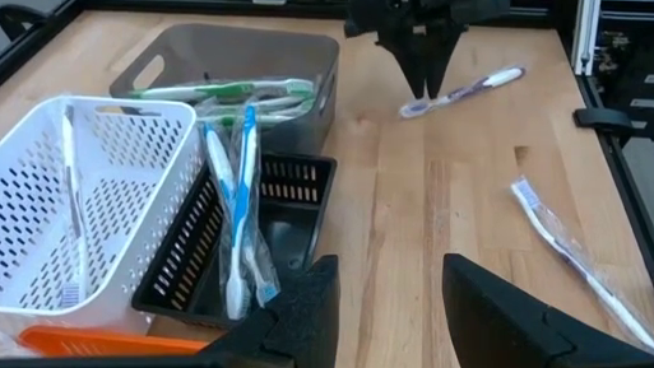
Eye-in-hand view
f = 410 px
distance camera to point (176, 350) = 25 cm
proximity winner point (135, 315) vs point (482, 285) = Point (482, 285)
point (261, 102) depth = 45 cm
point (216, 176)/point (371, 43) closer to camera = Point (216, 176)
